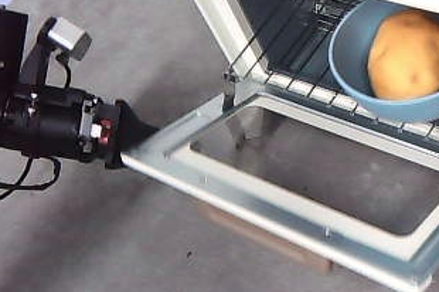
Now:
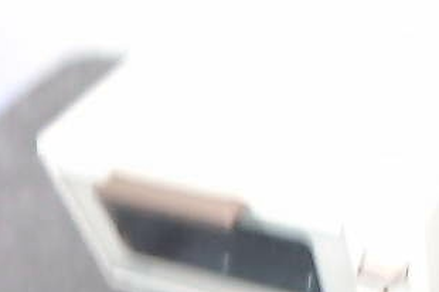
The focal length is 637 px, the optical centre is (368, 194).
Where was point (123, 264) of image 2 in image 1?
[256, 74]
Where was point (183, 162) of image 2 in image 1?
out of view
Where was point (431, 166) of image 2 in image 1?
out of view
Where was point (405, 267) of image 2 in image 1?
out of view
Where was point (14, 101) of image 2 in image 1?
out of view
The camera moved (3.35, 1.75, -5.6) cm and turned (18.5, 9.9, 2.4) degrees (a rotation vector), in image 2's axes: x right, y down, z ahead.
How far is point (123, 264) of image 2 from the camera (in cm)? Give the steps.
Match in image 1: (256, 74)
Lens distortion: small
Corrected for the turn = (256, 74) rotated by (-18.5, -9.9, -2.4) degrees = (137, 289)
Shift in y = 289 - 264 = 25 px
Pixels from centre = 289 - 194 = 95 px
Depth = (focal length * move down - pixels from centre * move ahead) / shift = (637 * 1.75 - 95 * (-5.6)) / 25 = (1114.75 - (-532)) / 25 = 1646.75 / 25 = 65.9 cm
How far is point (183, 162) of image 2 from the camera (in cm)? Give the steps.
Match in image 1: out of view, so can't triangulate
Depth by eye: about 51.4 cm
